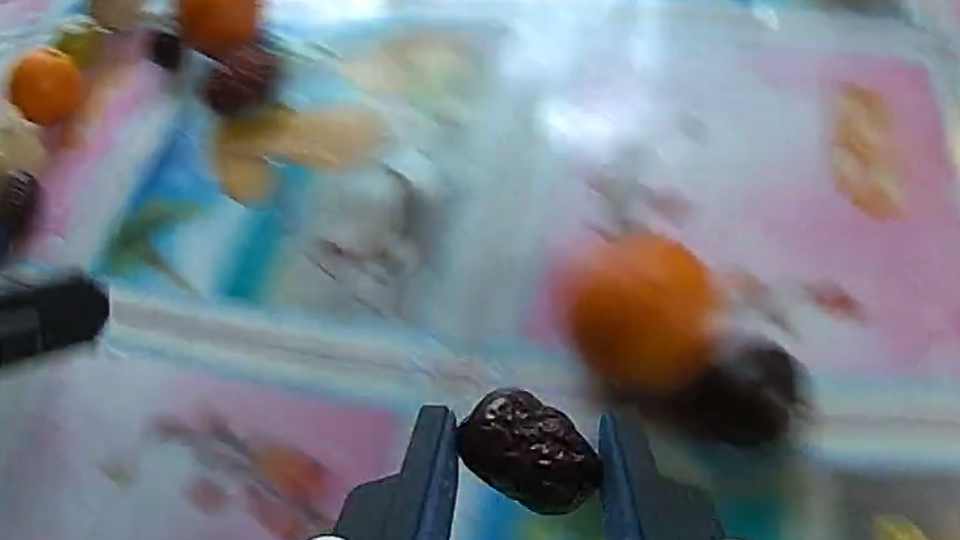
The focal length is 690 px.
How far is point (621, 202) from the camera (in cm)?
19.3
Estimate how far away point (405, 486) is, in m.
0.092
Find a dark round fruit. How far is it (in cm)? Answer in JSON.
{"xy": [516, 445], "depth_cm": 11.5}
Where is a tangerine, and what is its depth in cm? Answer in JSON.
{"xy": [639, 303], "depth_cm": 14.5}
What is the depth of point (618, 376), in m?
0.153
